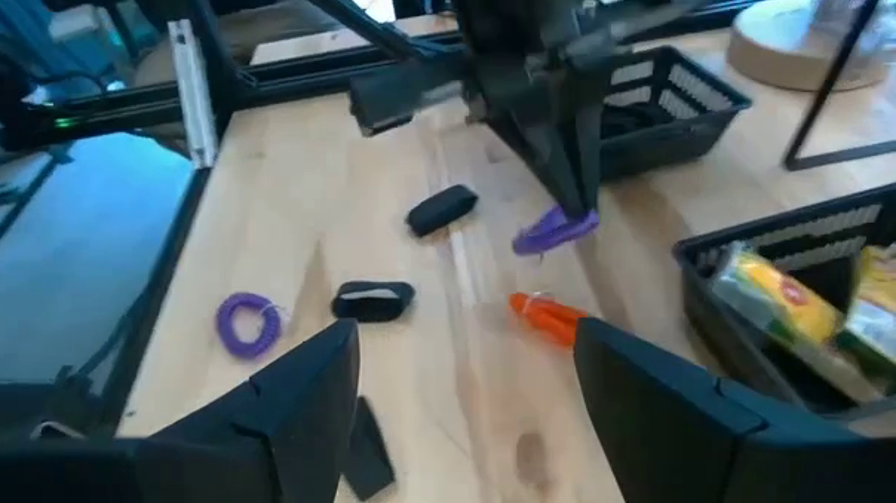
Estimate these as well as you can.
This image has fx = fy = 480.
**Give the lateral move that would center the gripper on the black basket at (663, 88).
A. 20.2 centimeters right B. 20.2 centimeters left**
A

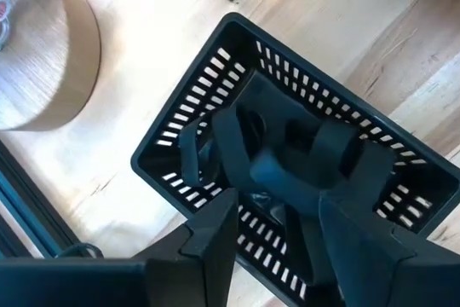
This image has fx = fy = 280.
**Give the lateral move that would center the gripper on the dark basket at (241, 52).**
1.7 centimeters left

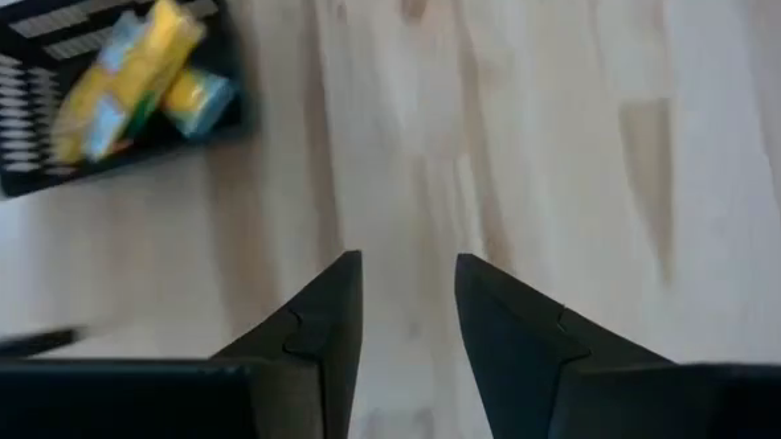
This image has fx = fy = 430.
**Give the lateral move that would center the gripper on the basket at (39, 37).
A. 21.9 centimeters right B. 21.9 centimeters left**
B

